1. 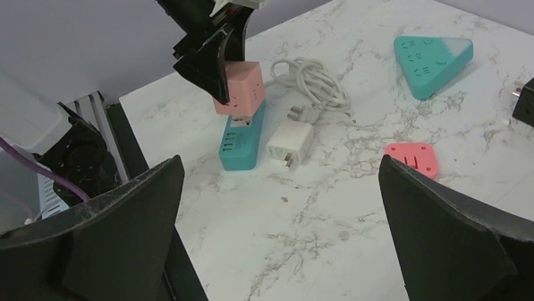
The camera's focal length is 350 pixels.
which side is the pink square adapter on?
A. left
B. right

B

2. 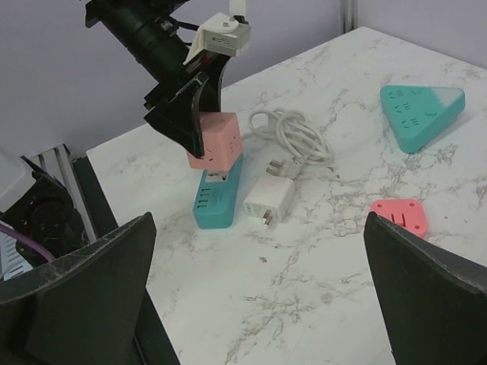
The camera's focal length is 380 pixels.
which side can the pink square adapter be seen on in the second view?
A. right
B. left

A

